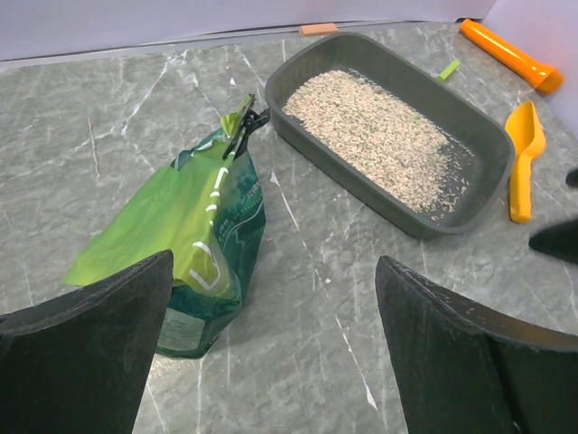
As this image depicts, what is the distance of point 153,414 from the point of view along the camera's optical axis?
34.8 cm

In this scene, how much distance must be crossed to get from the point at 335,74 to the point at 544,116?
16.78 inches

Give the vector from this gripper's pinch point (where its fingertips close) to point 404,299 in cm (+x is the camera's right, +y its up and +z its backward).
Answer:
(4.3, -0.8, 3.7)

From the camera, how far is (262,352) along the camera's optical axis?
39.3cm

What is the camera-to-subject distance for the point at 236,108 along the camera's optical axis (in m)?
0.553

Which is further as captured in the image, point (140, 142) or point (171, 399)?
point (140, 142)

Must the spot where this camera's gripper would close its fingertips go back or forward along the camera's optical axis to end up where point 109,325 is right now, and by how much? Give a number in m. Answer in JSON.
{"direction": "back", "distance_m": 0.052}

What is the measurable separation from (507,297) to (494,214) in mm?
131

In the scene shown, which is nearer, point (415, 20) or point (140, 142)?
point (140, 142)

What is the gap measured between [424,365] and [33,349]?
0.304 feet

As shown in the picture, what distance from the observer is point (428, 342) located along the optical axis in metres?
0.093

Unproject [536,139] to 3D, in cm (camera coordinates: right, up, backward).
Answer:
(40.3, 12.8, -56.5)

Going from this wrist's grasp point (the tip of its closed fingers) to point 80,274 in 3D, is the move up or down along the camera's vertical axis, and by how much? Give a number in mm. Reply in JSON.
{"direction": "down", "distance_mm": 21}

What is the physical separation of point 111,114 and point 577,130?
85.2 centimetres

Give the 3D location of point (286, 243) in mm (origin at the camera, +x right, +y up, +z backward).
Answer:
(-1, -32, -459)

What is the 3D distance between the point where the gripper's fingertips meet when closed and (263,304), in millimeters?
282

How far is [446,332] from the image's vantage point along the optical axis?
83 mm

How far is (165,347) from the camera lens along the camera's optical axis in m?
0.345

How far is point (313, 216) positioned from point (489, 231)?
272 millimetres

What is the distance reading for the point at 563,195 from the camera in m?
0.590

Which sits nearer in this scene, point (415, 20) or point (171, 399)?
point (171, 399)

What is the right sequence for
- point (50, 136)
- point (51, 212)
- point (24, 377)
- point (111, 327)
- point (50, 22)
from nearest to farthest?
1. point (24, 377)
2. point (111, 327)
3. point (51, 212)
4. point (50, 136)
5. point (50, 22)

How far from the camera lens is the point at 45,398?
72 millimetres

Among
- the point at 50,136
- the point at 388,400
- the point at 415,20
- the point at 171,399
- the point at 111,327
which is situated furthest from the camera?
the point at 415,20

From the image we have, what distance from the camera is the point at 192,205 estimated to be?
0.847ft

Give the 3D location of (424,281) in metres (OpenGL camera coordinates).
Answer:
(0.043, -0.020, -0.112)

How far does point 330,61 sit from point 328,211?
28.7 centimetres
